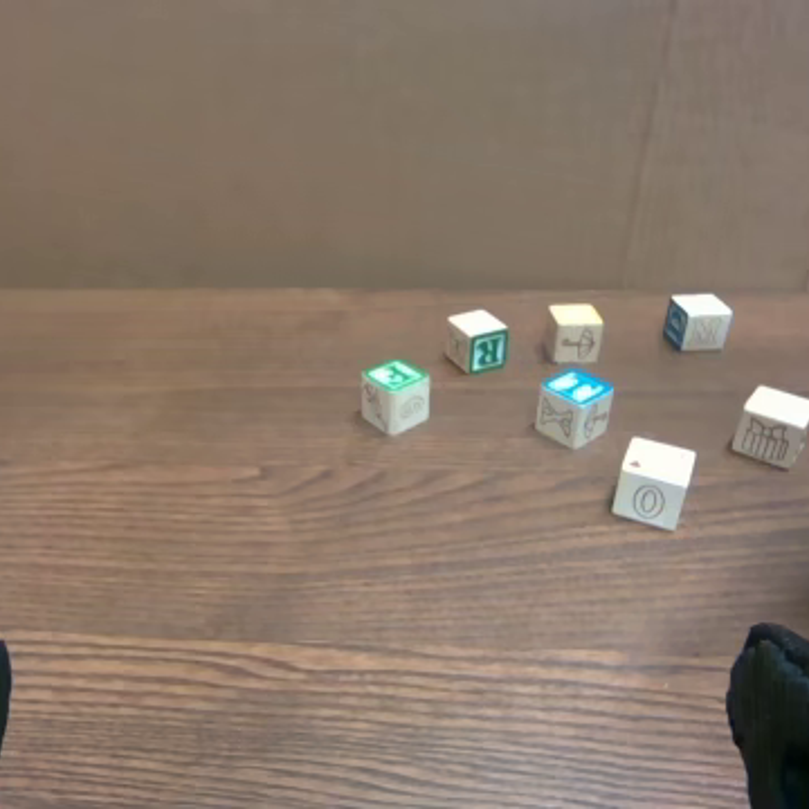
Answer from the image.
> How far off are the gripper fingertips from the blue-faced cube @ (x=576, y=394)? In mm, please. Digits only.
336
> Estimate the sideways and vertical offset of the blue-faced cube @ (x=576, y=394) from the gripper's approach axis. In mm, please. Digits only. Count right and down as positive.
[129, 99]
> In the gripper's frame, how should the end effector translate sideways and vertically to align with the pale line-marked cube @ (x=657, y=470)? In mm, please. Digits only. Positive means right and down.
[149, 107]
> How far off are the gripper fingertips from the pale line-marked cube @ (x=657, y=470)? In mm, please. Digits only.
291
